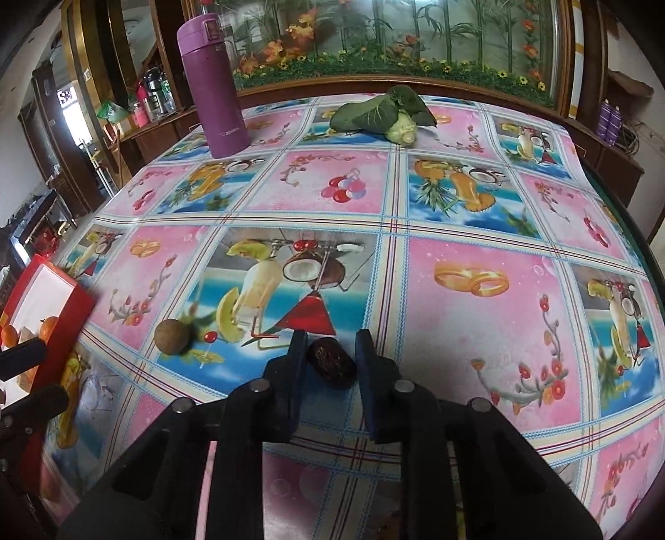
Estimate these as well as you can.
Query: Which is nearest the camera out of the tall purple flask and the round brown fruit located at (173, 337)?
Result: the round brown fruit
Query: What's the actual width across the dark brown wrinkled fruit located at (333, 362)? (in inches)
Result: 0.7 inches
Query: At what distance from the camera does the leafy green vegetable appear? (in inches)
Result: 10.5 inches
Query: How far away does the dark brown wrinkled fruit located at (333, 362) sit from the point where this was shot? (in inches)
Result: 4.5 inches
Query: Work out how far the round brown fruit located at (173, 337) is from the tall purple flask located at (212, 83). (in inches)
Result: 12.5 inches
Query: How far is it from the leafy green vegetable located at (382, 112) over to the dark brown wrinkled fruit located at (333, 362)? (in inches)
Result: 11.5 inches
